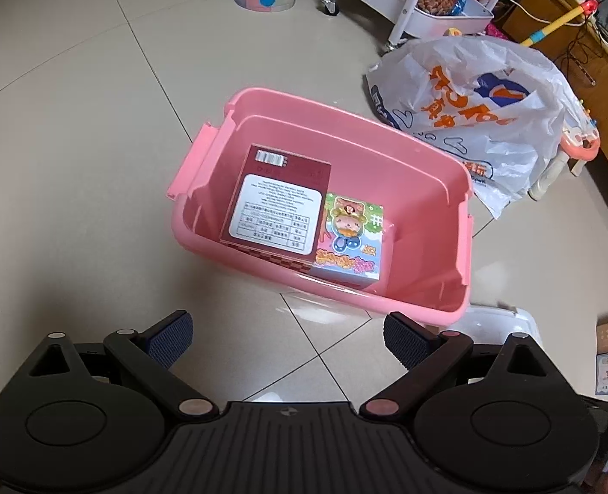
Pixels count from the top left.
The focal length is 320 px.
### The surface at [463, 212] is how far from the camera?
roughly 31.1 centimetres

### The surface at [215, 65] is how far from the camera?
roughly 50.7 centimetres

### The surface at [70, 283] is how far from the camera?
roughly 33.9 centimetres

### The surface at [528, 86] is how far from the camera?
roughly 30.9 centimetres

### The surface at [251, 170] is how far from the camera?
roughly 29.4 centimetres

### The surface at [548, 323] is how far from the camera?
roughly 47.4 centimetres

